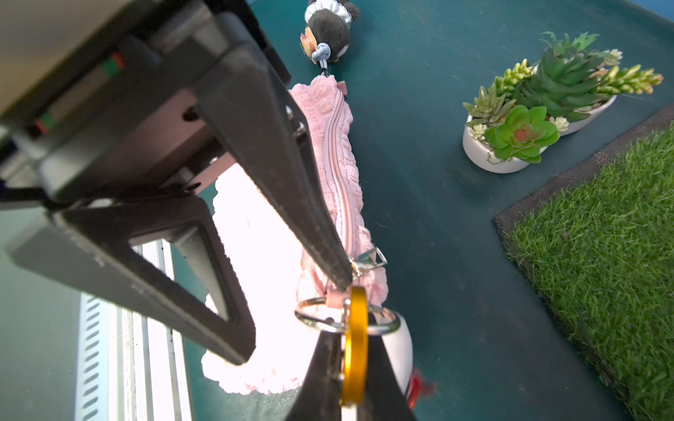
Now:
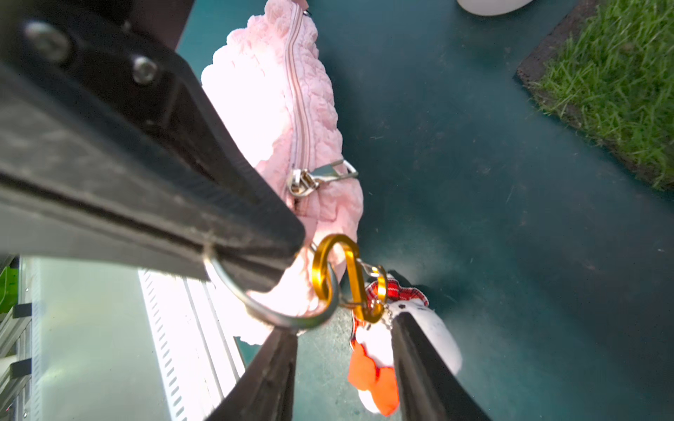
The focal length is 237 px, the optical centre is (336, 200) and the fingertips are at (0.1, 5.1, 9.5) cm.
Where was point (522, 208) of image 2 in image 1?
[482, 326]
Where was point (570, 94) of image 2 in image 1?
[527, 251]
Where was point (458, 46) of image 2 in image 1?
[457, 180]
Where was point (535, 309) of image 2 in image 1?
[479, 415]
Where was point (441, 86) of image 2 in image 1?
[439, 204]
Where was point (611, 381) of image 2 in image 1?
out of view
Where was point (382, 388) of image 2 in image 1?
out of view
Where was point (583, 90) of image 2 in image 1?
[535, 253]
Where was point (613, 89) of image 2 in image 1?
[553, 261]
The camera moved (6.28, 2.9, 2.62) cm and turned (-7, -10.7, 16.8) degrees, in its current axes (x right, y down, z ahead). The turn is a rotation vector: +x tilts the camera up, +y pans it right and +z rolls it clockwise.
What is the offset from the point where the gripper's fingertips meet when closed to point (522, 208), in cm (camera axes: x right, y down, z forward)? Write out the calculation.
Same point in image 1: (482, 326)
Lens distortion: small
Corrected for the turn = (482, 326) rotated by (7, 10.7, -16.8) degrees = (573, 250)
Parallax in x = 573 − 522 = 51 px
Pixels from centre = 573 − 336 = 237 px
Depth = (focal length × move right − pixels from centre × move ahead) ÷ parallax = (237 × 6.28 − 237 × 2.62) ÷ 51 = (1488.36 − 620.94) ÷ 51 = 867.42 ÷ 51 = 17.0 cm
Right of the camera = (x − centre x) × depth ÷ focal length = (522 − 336) × 17.0 ÷ 237 = 13.3 cm
Down from the camera = (y − centre y) × depth ÷ focal length = (208 − 200) × 17.0 ÷ 237 = 0.6 cm
Offset = (right, down, depth) − fingertips = (13.3, 0.6, 17.0) − (0.1, 5.1, 9.5) = (13.2, -4.5, 7.5) cm
Between the fingers? no
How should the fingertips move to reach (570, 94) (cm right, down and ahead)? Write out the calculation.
Same point in image 1: (527, 251)
Lens distortion: small, but non-square pixels can throw off triangulation
Estimated depth ≈ 16.8 cm
Right of the camera ≈ 16.7 cm
Down from the camera ≈ -7.0 cm
Offset = (right, down, depth) − fingertips = (16.7, -7.0, 16.8) − (0.1, 5.1, 9.5) = (16.6, -12.1, 7.3) cm
Between the fingers? no
